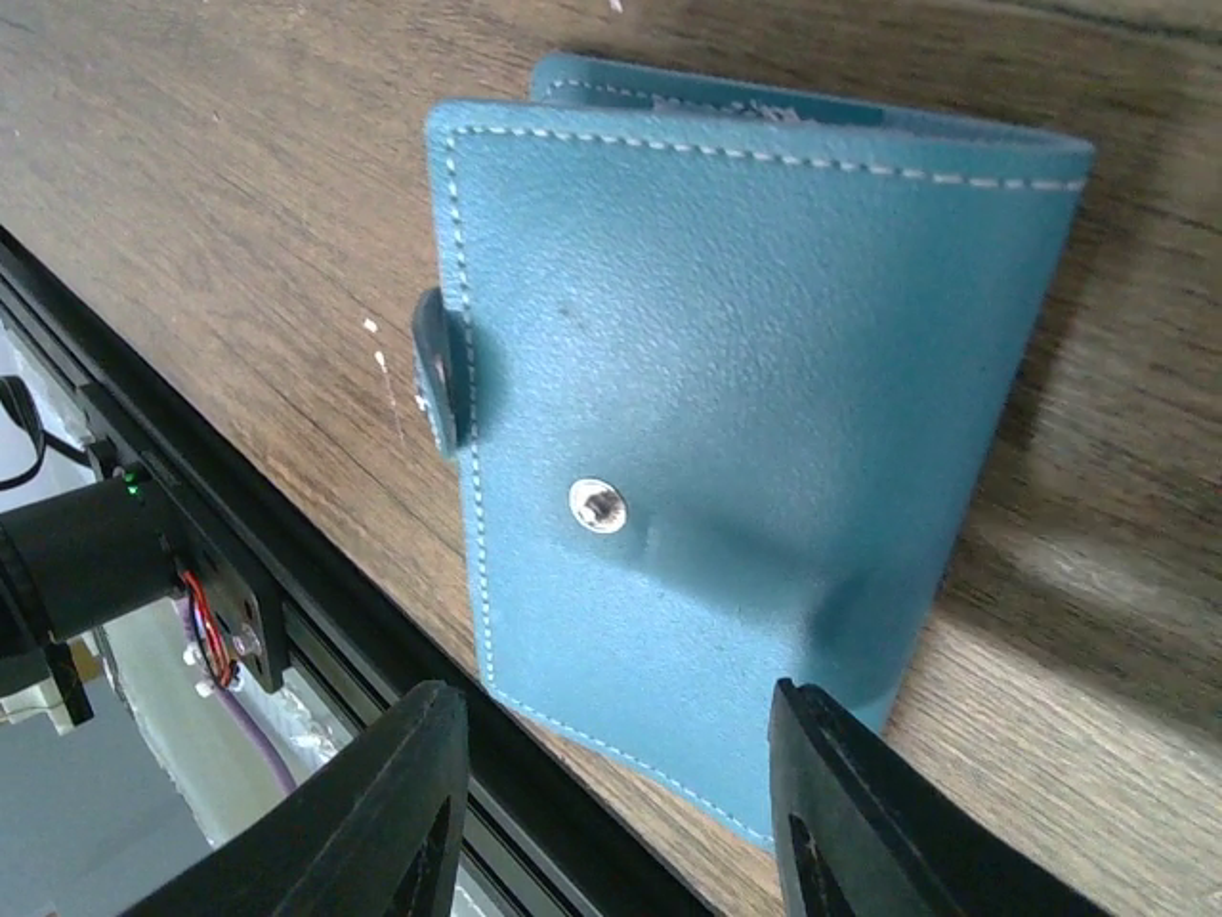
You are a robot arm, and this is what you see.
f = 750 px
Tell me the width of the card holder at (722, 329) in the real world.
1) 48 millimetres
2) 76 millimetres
2
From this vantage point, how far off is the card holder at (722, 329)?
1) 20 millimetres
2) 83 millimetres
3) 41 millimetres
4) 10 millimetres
2
